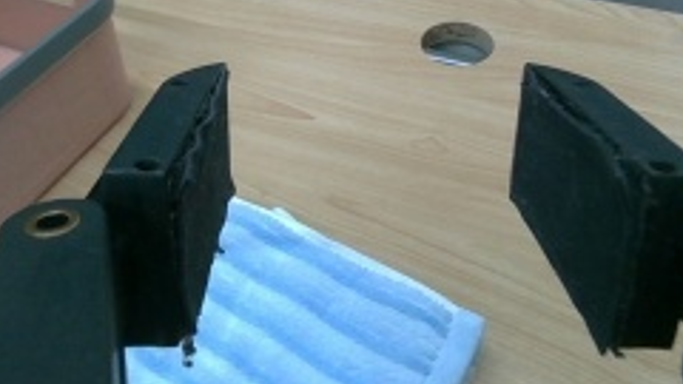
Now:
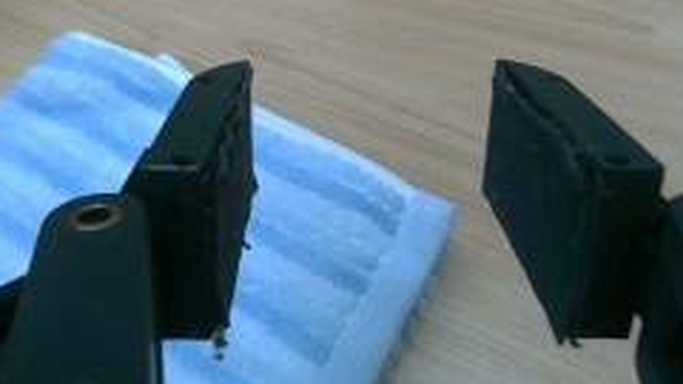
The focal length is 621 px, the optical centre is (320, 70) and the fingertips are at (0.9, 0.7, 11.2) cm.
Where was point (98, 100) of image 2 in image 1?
[239, 242]
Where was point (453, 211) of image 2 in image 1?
[484, 323]
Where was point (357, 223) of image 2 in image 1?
[421, 329]
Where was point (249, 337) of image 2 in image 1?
out of view
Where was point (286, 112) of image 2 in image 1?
[363, 251]
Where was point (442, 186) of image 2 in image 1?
[475, 305]
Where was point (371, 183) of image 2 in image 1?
[429, 302]
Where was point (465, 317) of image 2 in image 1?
out of view
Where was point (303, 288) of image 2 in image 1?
[389, 372]
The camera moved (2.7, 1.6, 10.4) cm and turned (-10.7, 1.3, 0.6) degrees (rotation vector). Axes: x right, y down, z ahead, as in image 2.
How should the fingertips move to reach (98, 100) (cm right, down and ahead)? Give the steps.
Match in image 1: (239, 242)
Lens distortion: small
Without the rotation = (239, 242) rotated by (10.7, -1.3, -0.6) degrees = (229, 123)
Shift in x = 229 - 98 = 131 px
Pixels from centre = 229 - 320 = -91 px
Depth = (focal length × move right - pixels from centre × move ahead) / shift = (621 × 2.7 - (-91) × 10.4) / 131 = (1676.7 - (-946.4)) / 131 = 2623.1 / 131 = 20.0 cm
Right of the camera = (x - centre x) × depth / focal length = (98 - 320) × 20.0 / 621 = -7.1 cm
Down from the camera = (y - centre y) × depth / focal length = (100 - 70) × 20.0 / 621 = 1.0 cm
Offset = (right, down, depth) - fingertips = (-7.1, 1.0, 20.0) - (0.9, 0.7, 11.2) = (-8.0, 0.3, 8.8) cm
Is that point where the fingertips would close? no
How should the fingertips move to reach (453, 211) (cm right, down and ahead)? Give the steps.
Match in image 1: (484, 323)
Lens distortion: small
Without the rotation = (484, 323) rotated by (10.7, -1.3, -0.6) degrees = (462, 193)
Shift in y = 193 - 211 = -18 px
Pixels from centre = 193 - 70 = 123 px
Depth = (focal length × move down - pixels from centre × move ahead) / shift = (621 × 1.6 - 123 × 10.4) / (-18) = (993.6 - 1279.2) / (-18) = -285.6 / (-18) = 15.9 cm
Right of the camera = (x - centre x) × depth / focal length = (453 - 320) × 15.9 / 621 = 3.4 cm
Down from the camera = (y - centre y) × depth / focal length = (211 - 70) × 15.9 / 621 = 3.6 cm
Offset = (right, down, depth) - fingertips = (3.4, 3.6, 15.9) - (0.9, 0.7, 11.2) = (2.5, 2.9, 4.7) cm
Is that point where the fingertips would close? no
